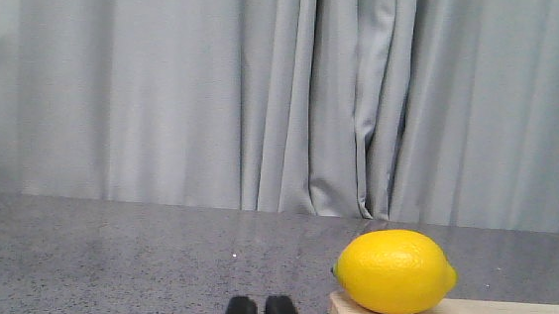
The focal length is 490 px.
Measured across, the lemon at (393, 271) comes to 7 cm.
